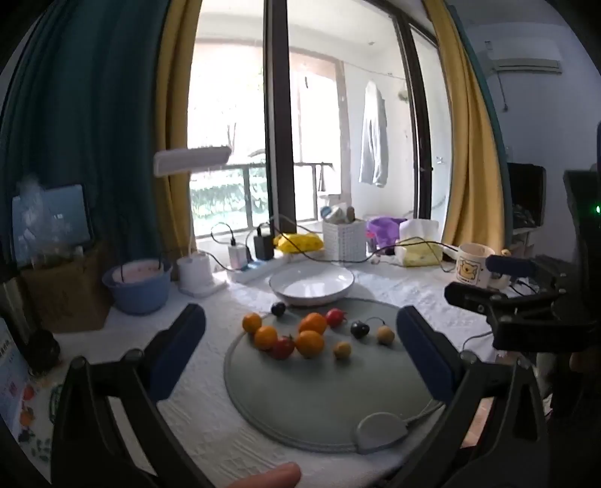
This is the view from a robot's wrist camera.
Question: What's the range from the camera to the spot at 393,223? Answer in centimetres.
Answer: approximately 70.9 cm

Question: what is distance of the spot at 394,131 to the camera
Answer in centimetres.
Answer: approximately 181.7 cm

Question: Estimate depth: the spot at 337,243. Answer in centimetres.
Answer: approximately 58.5 cm

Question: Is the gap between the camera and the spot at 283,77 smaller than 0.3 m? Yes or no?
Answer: no

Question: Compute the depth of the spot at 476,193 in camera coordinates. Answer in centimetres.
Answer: approximately 90.9 cm

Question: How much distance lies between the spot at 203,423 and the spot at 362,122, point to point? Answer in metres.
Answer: approximately 2.551 m

